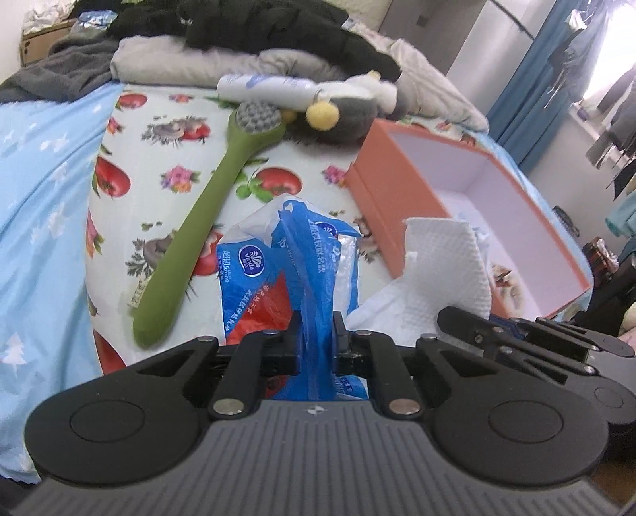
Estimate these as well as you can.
the blue tissue pack seen at (278,274) camera depth: 15.1 cm
the long green brush seen at (198,246) vs the flowery sheet seen at (166,131) farther: the flowery sheet
range delta the spot at (525,170) minus the spot at (170,143): 164.0 cm
the spot at (315,129) vs the spot at (528,46) closest: the spot at (315,129)
the spot at (214,17) distance from viewpoint: 50.1 cm
farther target (the spot at (491,78), the spot at (492,174)): the spot at (491,78)
Euclidean distance the flowery sheet seen at (166,131) to the long green brush seen at (198,246): 26.2 cm
